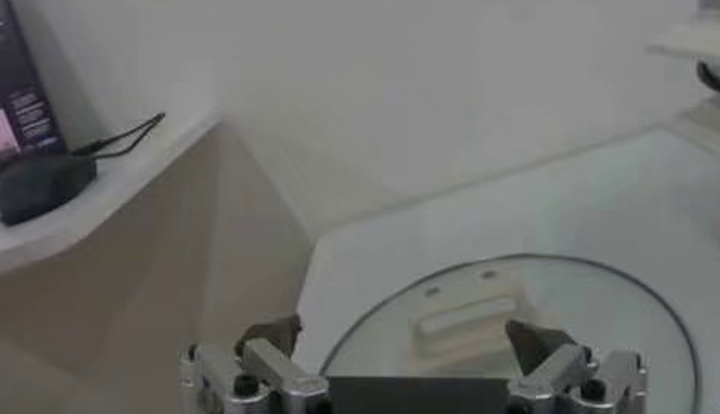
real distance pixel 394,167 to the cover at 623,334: 37.2 cm
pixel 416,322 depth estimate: 37.5 cm
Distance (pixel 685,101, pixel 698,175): 15.2 cm
